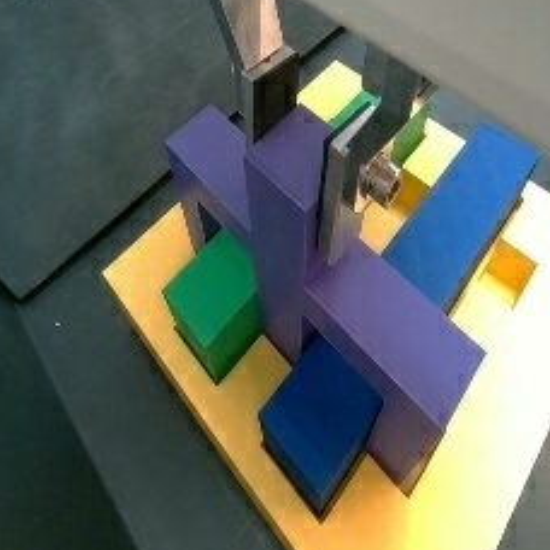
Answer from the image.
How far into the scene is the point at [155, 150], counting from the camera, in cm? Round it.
34 centimeters
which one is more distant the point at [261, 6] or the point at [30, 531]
The point at [30, 531]
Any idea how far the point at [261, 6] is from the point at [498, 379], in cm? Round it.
17 centimeters
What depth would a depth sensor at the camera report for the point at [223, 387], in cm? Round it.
20 centimeters
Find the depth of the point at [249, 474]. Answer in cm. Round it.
18 centimeters
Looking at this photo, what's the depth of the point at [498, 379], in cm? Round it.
19 centimeters
